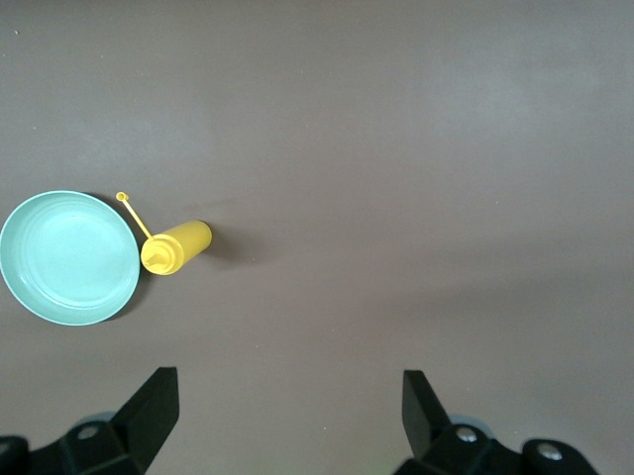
Query: Give the depth of the point at (381, 313) relative to the camera. Report lengths in inches. Roughly is fine.
Result: 23 in
Query: What's the difference between how far the point at (193, 287) is and how far the point at (414, 422) is from the camera? Report lengths in inches. Roughly is fine.
Result: 18 in
Query: What is the direct line distance between the point at (125, 214) and the point at (327, 233)? Report lengths in inches. Roughly is fine.
Result: 12 in
Query: If I'm looking through this camera, how far away is the point at (188, 35)? Report lengths in inches. Roughly is fine.
Result: 21 in
